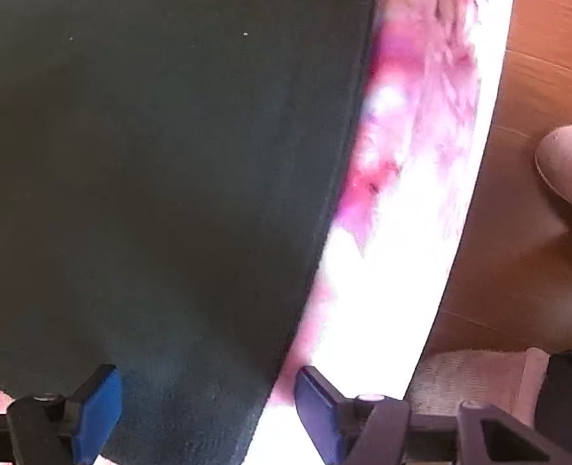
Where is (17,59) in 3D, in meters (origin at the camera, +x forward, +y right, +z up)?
(0.214, -0.138, 0.095)

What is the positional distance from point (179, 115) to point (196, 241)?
0.169 ft

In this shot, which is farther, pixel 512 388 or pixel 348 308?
pixel 512 388

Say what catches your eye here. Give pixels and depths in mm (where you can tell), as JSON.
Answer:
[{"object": "pink floral bedspread", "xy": [413, 105]}, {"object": "black cotton shirt", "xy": [116, 105], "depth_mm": 190}]

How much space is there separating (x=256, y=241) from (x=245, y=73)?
0.217 ft

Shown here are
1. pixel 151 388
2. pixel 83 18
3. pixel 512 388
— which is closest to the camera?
pixel 151 388

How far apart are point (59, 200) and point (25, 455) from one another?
0.456 feet

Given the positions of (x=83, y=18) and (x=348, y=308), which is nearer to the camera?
(x=348, y=308)

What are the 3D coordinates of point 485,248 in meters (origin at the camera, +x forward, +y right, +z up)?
(0.703, 0.312, -0.020)

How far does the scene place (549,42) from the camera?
2.414 feet

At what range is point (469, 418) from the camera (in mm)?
89

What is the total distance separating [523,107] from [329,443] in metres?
0.785

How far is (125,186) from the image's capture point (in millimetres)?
180

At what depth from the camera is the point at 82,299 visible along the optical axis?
173mm

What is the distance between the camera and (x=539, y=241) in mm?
683

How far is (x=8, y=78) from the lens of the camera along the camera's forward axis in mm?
212

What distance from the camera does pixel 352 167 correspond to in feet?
0.553

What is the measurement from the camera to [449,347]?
0.686 metres
